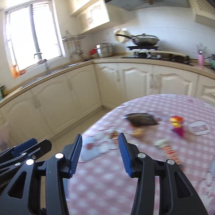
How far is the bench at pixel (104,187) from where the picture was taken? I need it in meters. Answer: around 0.139 m
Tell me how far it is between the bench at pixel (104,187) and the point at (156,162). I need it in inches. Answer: around 4.9 in
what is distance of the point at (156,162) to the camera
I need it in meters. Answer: around 0.071 m
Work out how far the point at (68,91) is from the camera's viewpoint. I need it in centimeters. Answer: around 113.6 cm
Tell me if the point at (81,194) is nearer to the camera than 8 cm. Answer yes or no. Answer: no
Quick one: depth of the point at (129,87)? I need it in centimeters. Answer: around 108.4 cm
